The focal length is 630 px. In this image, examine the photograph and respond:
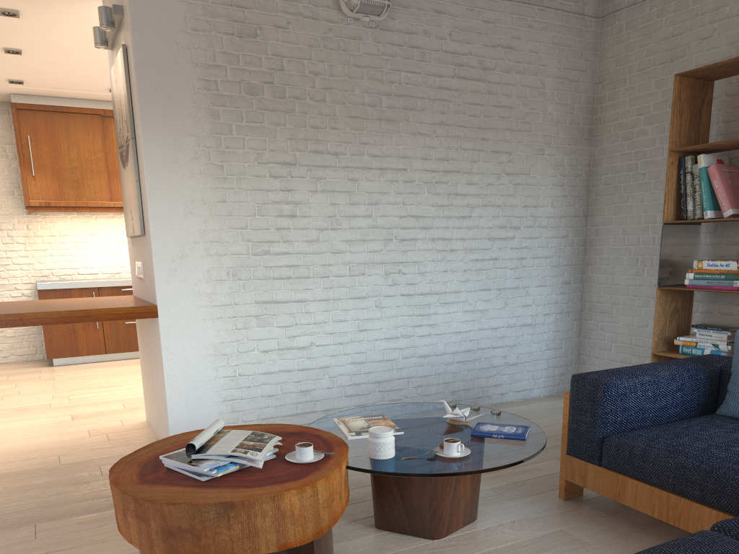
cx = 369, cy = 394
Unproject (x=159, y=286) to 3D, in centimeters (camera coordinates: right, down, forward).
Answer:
(-119, -62, 358)

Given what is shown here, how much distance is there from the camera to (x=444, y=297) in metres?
4.49

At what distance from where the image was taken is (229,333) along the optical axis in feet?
12.5

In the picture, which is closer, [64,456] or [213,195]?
[213,195]

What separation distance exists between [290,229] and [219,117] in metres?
0.73

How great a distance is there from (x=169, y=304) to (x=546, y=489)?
91.4 inches

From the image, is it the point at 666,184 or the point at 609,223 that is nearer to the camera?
the point at 666,184

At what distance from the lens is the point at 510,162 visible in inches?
178

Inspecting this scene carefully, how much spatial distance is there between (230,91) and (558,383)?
3.27 meters

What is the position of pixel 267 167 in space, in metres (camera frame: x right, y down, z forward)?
(-0.61, -1.34, 3.73)

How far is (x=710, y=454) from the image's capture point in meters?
2.43

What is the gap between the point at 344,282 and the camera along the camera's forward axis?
4.10m

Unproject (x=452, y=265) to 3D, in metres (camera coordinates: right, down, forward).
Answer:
(0.59, -0.91, 4.46)

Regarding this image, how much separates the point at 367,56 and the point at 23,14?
2447 millimetres

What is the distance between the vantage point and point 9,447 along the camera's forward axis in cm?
407

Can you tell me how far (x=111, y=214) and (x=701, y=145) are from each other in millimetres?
6279

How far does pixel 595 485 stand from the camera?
285 cm

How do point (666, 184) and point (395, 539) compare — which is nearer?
point (395, 539)

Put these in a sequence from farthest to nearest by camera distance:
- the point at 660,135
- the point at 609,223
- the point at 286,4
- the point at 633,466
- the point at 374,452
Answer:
the point at 609,223 > the point at 660,135 > the point at 286,4 > the point at 633,466 > the point at 374,452

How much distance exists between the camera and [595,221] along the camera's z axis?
492 centimetres

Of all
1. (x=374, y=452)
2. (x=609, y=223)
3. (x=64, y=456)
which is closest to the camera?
(x=374, y=452)

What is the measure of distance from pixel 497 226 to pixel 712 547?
10.9 feet

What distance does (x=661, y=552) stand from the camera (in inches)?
65.6
